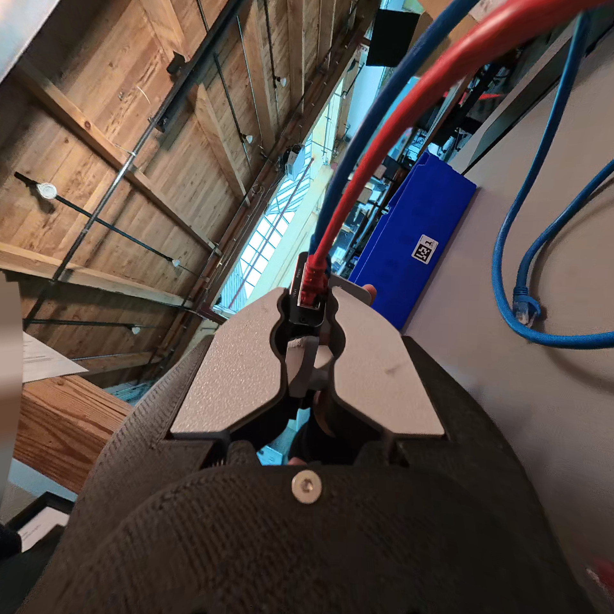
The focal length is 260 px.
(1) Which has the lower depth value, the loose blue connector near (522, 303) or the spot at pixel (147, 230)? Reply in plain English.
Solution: Closer: the loose blue connector near (522, 303)
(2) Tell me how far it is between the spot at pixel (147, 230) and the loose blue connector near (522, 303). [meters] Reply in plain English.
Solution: 4.348 m or so.
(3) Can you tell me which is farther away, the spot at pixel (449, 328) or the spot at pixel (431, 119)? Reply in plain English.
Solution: The spot at pixel (431, 119) is further.
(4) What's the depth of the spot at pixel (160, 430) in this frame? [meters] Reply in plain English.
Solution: Depth: 0.064 m.
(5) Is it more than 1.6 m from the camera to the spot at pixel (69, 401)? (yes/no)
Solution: No
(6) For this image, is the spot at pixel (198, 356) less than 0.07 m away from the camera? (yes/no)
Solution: No
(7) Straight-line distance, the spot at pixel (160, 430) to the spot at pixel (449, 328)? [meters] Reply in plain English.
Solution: Looks like 0.290 m.
